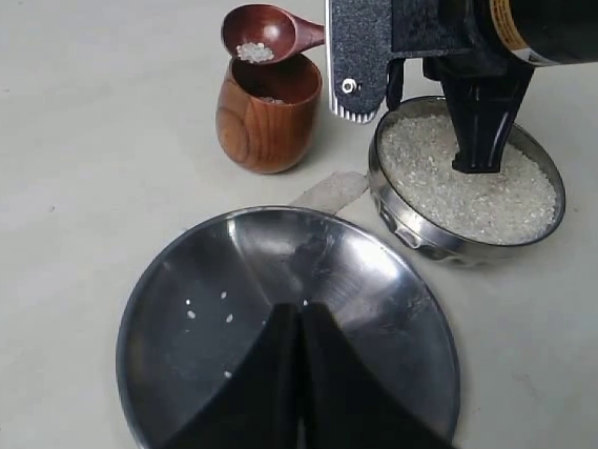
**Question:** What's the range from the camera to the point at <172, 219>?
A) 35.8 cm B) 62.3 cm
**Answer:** A)

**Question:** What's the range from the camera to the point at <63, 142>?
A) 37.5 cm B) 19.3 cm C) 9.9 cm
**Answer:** A)

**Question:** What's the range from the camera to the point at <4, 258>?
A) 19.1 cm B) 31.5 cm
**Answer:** B)

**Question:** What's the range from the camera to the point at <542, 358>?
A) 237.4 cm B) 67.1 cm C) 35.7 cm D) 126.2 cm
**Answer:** C)

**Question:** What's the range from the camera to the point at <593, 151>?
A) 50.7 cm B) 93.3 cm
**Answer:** A)

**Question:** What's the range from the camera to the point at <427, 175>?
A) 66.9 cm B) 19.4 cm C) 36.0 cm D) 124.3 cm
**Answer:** C)

